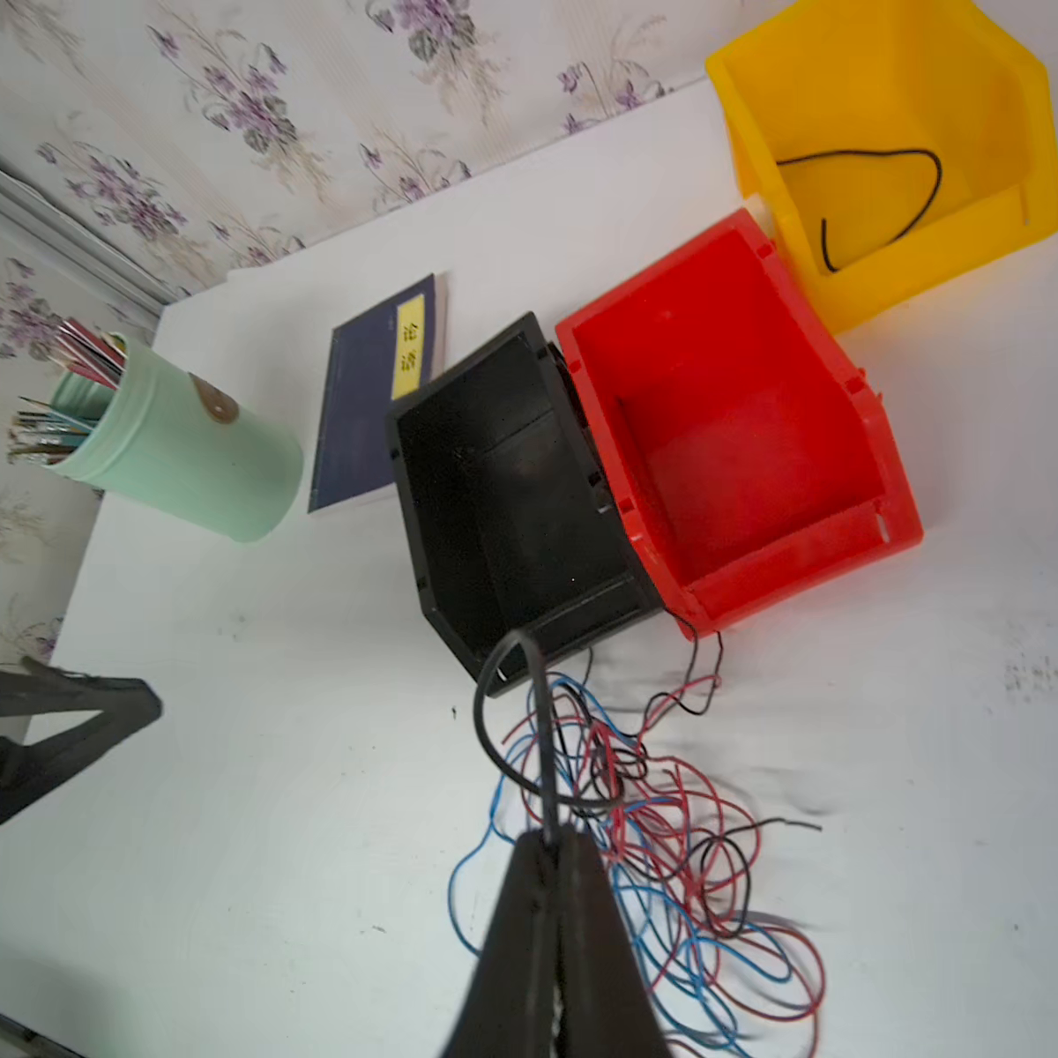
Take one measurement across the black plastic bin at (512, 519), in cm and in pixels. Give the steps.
True size ≈ 18.2 cm
Opposite edges: (444, 374), (563, 656)
Size in the image = √((563 - 444)² + (656 - 374)²) = 306 px
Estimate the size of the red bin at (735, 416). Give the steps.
True size ≈ 18.2 cm
Opposite edges: (663, 258), (806, 587)
Size in the image = √((806 - 663)² + (587 - 258)²) = 359 px
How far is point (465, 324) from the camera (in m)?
0.506
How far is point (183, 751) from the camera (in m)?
0.491
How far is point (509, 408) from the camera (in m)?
0.417
